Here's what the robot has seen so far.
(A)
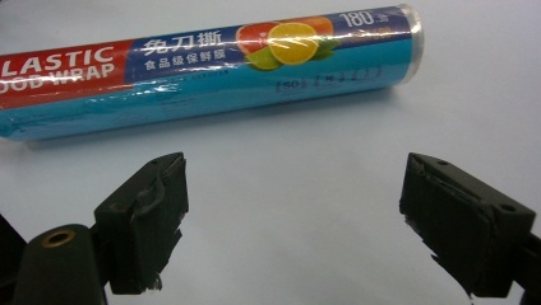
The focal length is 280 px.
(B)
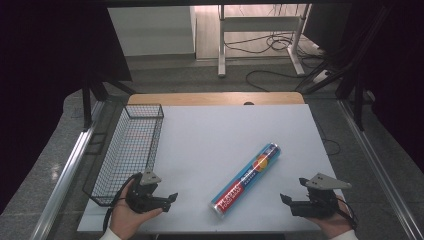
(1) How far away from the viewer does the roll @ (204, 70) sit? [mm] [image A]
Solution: about 175 millimetres
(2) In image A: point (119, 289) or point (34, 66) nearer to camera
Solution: point (119, 289)
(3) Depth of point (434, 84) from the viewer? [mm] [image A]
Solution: about 231 millimetres
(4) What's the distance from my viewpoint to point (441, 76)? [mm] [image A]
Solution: about 237 millimetres
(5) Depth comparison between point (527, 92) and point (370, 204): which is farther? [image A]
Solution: point (527, 92)
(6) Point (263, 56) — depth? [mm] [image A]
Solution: about 176 millimetres
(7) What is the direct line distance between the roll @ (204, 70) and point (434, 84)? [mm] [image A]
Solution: about 188 millimetres
